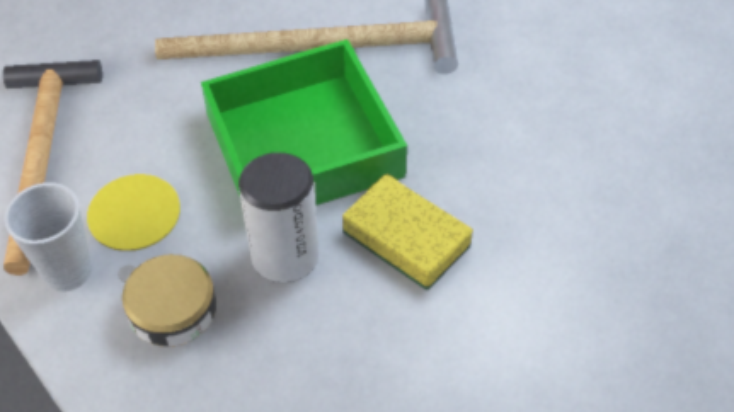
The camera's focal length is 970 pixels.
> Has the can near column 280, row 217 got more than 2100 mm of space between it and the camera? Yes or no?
No
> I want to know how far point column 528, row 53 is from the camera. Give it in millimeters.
1107
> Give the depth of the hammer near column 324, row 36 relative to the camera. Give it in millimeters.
1095
